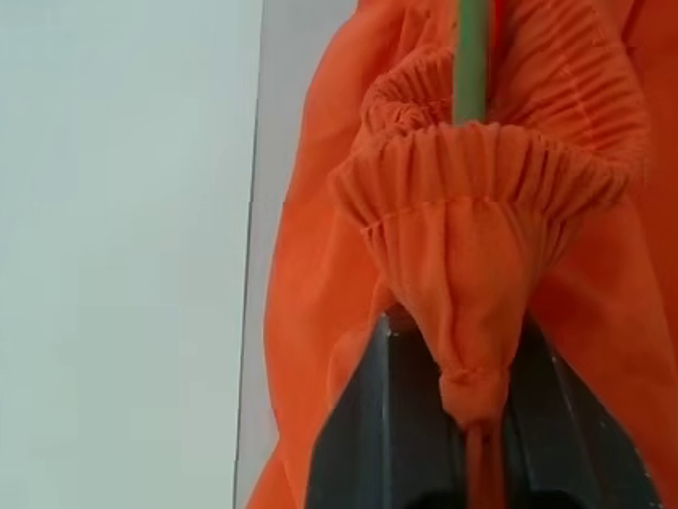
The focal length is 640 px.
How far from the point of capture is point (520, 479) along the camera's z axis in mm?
59

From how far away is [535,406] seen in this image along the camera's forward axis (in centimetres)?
6.2

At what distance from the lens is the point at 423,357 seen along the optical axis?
67 millimetres

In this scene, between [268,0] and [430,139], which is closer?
[430,139]

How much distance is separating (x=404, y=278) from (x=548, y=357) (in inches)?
0.69

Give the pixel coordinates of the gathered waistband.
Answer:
[475, 201]

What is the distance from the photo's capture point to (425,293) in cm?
6.6

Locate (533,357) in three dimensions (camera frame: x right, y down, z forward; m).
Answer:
(0.021, 0.011, 0.066)

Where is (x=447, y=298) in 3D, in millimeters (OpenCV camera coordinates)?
(11, 4, 64)

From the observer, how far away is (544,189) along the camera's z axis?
0.07m

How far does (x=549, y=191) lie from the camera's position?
0.218 ft

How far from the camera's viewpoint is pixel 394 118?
3.27 inches

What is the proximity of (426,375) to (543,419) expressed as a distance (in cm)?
1.2

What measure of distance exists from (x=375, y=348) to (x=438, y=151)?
0.02 meters

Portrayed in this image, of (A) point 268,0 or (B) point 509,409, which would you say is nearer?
(B) point 509,409

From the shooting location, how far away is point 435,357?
65 mm

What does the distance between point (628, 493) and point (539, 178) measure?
0.03 metres
